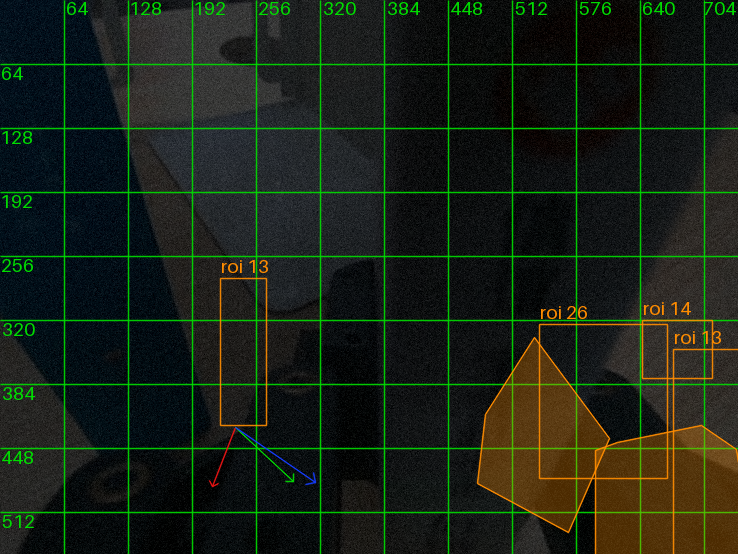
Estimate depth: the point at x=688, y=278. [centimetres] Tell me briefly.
About 21.9 centimeters from the camera.
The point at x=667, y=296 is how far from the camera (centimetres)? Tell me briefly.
Estimated at 21.0 centimeters.
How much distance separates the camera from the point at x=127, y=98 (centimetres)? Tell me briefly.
The point at x=127, y=98 sits about 26.4 centimeters away.
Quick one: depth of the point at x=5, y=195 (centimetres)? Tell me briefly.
It's roughly 6.9 centimeters from the lens.
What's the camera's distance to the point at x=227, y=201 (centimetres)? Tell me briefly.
Close to 21.1 centimeters.
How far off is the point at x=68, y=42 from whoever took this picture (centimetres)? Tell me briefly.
Its depth is about 6.2 centimeters.
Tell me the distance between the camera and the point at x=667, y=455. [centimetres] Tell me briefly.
The camera is 5.8 centimeters from the point at x=667, y=455.
